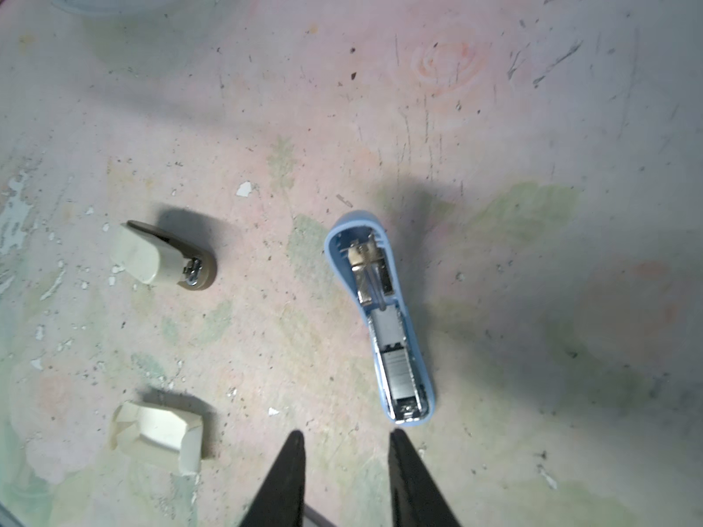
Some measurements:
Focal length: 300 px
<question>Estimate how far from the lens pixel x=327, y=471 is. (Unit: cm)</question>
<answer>17.1 centimetres</answer>
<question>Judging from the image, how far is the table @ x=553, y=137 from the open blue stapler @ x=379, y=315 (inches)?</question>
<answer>4.8 inches</answer>
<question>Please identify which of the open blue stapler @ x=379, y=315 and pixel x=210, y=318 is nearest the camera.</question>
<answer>The open blue stapler @ x=379, y=315</answer>
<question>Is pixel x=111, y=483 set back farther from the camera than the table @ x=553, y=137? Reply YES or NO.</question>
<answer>YES</answer>
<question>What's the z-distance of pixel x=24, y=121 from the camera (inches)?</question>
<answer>10.5 inches</answer>
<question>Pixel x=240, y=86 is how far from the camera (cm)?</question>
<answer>20.8 centimetres</answer>
